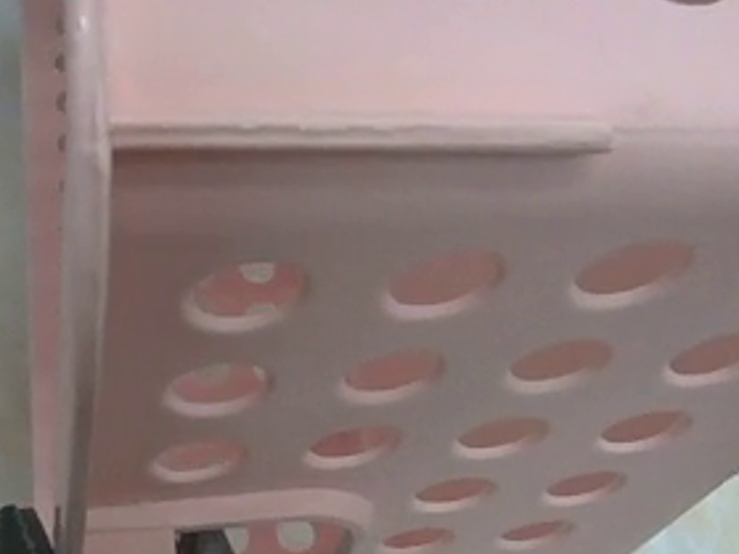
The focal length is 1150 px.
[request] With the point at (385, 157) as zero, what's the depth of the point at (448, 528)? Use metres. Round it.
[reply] 0.06
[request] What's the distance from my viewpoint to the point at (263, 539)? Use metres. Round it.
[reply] 0.12
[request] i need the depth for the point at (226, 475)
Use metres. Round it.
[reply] 0.10
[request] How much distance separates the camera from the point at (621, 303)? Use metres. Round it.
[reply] 0.09
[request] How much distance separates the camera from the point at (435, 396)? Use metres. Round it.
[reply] 0.10
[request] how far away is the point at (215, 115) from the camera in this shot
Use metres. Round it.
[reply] 0.07
